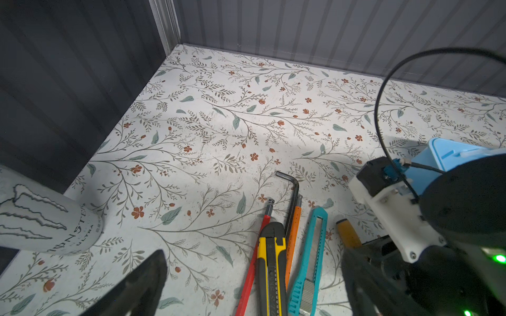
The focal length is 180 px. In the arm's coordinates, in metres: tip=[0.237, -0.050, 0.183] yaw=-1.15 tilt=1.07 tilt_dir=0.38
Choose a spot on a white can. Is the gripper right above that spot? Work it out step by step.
White can: pixel (44, 222)
Where the gripper would land: (243, 279)
Error right in the picture ≈ -0.204 m
Error up in the picture ≈ 0.044 m
Picture right, in the arm's axes = (cos(yaw), sin(yaw)) = (cos(-1.15), sin(-1.15)) = (0.408, -0.913)
Picture up, in the arm's axes = (-sin(yaw), cos(yaw)) = (0.913, 0.408)
Move = error right × picture right + error up × picture up = -0.204 × (0.408, -0.913) + 0.044 × (0.913, 0.408) = (-0.043, 0.204) m
Goal = tip + move = (0.237, -0.050) + (-0.043, 0.204) = (0.194, 0.154) m
Length of the move = √((-0.043)² + 0.204²) = 0.208 m
Lined up (within 0.02 m)? 0.208 ≥ 0.02, so no
